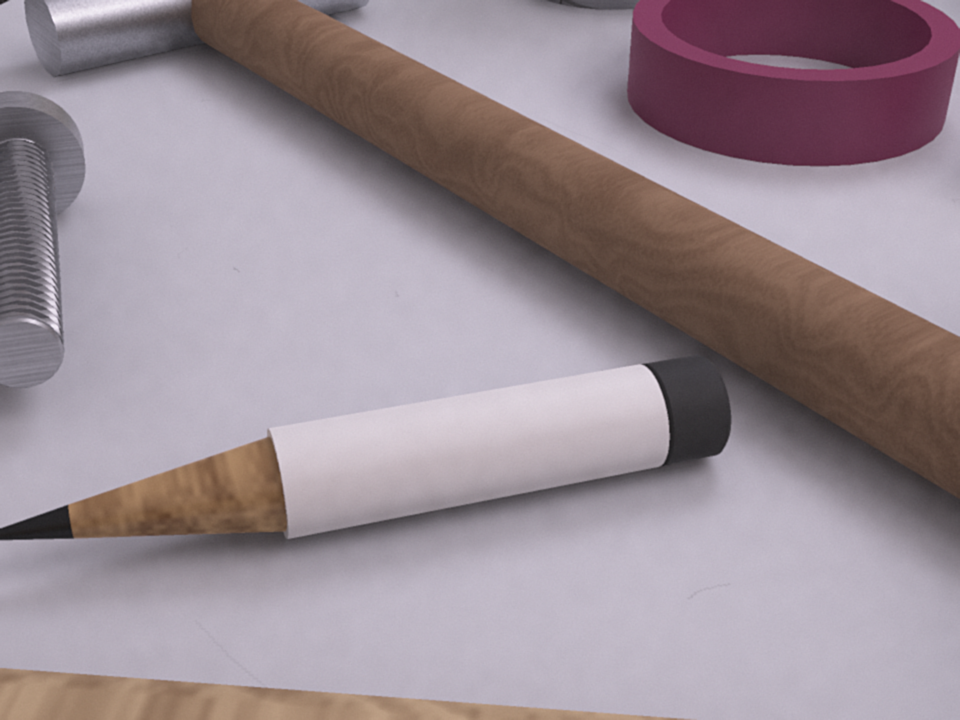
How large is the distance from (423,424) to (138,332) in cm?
8.8

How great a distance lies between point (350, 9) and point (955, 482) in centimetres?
29.6

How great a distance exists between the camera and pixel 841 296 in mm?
247

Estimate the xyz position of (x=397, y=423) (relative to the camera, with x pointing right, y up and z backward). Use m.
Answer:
(-0.014, -0.011, -0.224)

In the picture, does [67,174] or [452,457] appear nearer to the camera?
[452,457]

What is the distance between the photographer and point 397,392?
0.868 ft

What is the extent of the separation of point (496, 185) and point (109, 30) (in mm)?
157

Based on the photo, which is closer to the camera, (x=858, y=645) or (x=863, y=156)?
(x=858, y=645)

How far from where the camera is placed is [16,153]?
30.6 centimetres

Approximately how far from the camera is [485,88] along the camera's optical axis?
0.40m

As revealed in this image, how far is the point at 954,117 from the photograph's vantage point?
0.38 metres

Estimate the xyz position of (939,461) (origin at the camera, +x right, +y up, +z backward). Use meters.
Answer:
(0.079, -0.017, -0.227)

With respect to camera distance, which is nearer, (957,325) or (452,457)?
(452,457)

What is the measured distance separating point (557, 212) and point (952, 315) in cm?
8.9

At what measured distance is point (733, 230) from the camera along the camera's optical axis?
10.58 inches

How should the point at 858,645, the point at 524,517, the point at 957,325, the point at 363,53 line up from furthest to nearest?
the point at 363,53 > the point at 957,325 > the point at 524,517 > the point at 858,645

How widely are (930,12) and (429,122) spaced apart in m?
0.16

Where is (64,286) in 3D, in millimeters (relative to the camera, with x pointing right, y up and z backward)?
(-94, 17, -299)

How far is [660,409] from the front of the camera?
233 mm

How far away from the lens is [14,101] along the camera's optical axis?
31.1 centimetres

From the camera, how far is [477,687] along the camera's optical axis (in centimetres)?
19.9

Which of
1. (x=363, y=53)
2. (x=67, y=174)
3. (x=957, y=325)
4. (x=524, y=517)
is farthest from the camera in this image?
(x=363, y=53)

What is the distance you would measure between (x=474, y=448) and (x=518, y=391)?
0.01m
